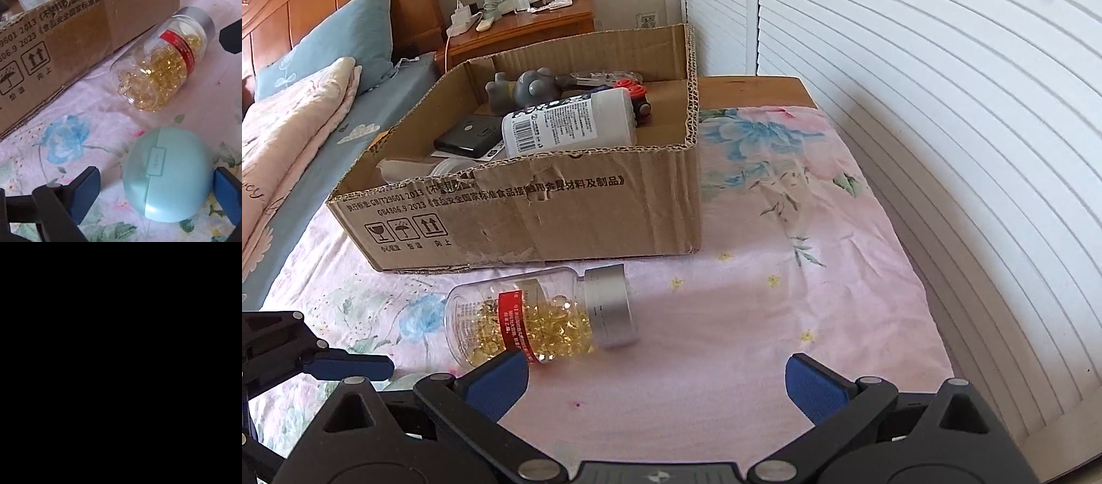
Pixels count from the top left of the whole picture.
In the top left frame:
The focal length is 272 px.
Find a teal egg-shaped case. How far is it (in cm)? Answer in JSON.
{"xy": [166, 176], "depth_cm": 14.1}
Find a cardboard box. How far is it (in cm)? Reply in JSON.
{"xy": [51, 67], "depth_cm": 18.8}
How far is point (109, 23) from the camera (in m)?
0.210
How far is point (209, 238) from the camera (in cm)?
13.8
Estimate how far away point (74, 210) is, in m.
0.106
